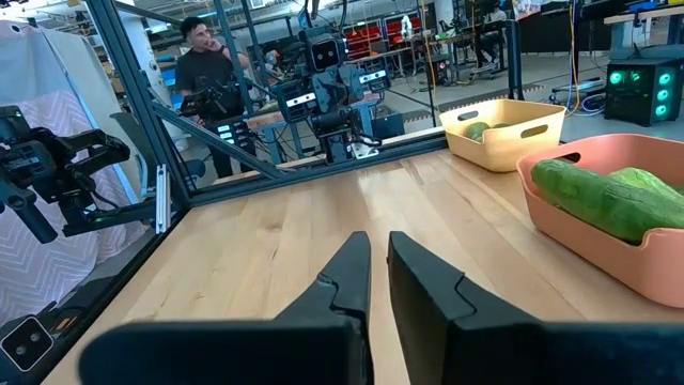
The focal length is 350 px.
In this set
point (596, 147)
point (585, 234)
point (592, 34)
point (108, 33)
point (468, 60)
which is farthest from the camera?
point (468, 60)

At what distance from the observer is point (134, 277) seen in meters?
0.519

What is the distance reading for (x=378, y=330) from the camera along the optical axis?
12.31 inches

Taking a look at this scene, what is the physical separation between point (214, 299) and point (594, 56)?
4.774 meters

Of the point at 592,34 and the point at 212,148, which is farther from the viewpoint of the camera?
the point at 592,34

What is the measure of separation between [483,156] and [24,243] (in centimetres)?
206.4

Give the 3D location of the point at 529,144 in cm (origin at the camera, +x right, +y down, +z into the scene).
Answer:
(29.6, -7.7, 54.9)

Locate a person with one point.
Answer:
(204, 68)

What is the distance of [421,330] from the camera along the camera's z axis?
73 millimetres

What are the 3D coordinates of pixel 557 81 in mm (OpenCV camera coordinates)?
(2444, -1268, 3931)

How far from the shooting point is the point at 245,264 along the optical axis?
478mm

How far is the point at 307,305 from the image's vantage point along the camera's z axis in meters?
0.064

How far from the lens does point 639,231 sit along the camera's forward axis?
26.0 cm

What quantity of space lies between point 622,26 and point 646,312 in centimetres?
382.0

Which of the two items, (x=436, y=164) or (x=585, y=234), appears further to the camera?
(x=436, y=164)

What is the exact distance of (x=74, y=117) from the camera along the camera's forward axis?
7.421ft

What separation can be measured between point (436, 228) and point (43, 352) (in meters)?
0.480

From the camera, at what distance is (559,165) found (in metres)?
0.339
